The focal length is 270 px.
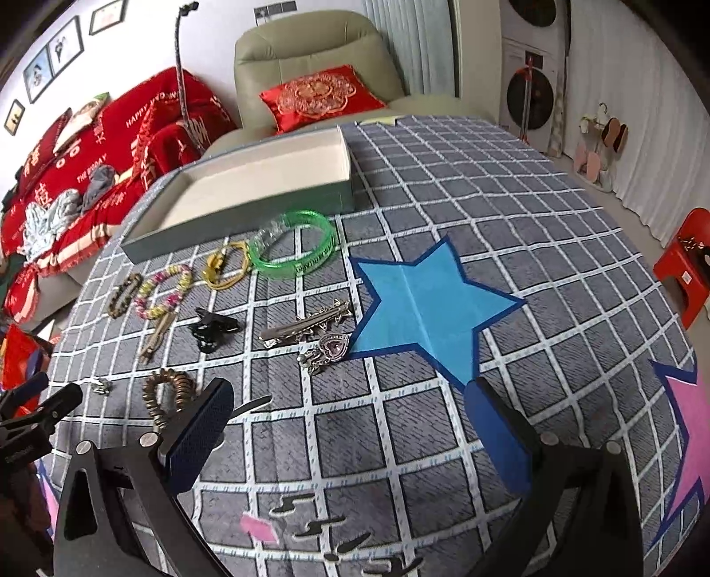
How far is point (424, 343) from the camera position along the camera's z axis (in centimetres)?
16.3

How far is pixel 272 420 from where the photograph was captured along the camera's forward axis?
5.69 inches

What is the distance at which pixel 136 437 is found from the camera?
139 mm

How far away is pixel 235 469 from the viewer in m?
0.127

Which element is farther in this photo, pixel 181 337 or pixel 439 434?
pixel 181 337

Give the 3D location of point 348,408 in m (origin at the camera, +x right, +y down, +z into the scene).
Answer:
(0.000, 0.058, 0.145)

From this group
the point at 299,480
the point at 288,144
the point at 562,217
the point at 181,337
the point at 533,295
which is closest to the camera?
the point at 299,480

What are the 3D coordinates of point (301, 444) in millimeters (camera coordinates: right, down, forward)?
(-25, 77, 134)

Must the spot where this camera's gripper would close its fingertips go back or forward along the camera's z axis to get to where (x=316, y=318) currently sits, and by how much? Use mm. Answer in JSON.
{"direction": "forward", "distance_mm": 49}

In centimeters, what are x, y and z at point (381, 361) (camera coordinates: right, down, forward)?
(2.0, 3.4, 16.0)

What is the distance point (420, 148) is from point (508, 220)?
0.195 meters

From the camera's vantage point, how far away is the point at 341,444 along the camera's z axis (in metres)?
0.132

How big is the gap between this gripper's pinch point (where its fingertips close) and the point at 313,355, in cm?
4.0

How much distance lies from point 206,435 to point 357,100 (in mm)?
1057

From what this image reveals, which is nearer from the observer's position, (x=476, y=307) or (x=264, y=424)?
(x=264, y=424)

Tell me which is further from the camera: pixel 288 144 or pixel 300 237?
pixel 288 144

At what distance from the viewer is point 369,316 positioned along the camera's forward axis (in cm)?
18.0

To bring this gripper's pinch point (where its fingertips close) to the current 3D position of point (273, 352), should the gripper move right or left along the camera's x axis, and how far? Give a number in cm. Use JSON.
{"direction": "left", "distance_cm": 5.0}

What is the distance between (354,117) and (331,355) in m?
0.870

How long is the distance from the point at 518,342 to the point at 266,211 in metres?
0.238

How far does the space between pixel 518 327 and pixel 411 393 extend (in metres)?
0.088

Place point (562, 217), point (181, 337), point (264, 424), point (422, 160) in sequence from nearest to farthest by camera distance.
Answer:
point (264, 424) → point (181, 337) → point (562, 217) → point (422, 160)

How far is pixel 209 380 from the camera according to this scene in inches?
6.50

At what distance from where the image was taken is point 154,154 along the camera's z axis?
2.259 feet

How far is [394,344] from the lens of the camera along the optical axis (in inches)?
6.51

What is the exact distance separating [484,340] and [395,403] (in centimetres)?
7.0

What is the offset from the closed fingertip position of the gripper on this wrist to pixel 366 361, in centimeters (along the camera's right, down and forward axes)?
(1.0, -0.2, 3.2)
